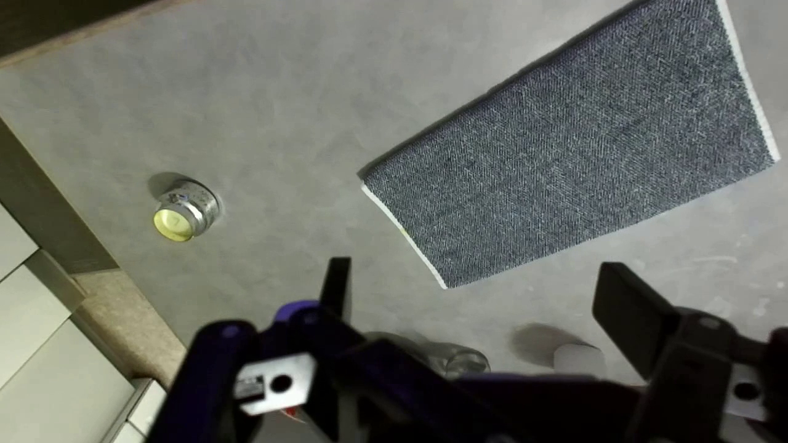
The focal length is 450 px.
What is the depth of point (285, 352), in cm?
11.1
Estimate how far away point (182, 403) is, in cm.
8.4
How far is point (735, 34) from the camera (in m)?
0.450
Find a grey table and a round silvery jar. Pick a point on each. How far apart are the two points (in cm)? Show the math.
Grey table: pixel (277, 92), depth ≈ 55.8 cm
Round silvery jar: pixel (196, 203), depth ≈ 62.3 cm
Difference across the image ≈ 18.6 cm
Depth difference = 62.3 - 55.8 = 6.5 cm
Distance = √(difference across the image² + depth difference²) = √(18.6² + 6.5²) = 19.7 cm
